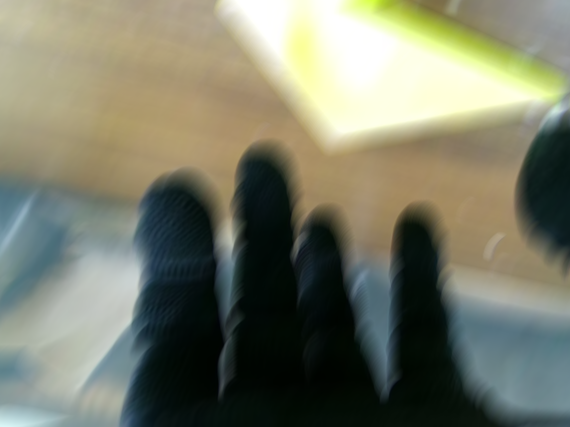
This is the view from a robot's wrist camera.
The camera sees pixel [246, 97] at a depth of 16 cm.
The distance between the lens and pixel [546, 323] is 39 cm.
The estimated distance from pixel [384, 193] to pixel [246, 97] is 11 cm.
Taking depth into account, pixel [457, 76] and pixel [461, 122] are 3 cm apart.
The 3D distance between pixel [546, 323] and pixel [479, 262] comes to 20 cm.
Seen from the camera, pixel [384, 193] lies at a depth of 22 cm.
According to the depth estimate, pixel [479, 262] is 31 cm from the camera.
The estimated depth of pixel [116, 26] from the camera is 14 cm.
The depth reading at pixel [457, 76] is 11 cm.
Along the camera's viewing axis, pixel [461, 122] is 14 cm out.
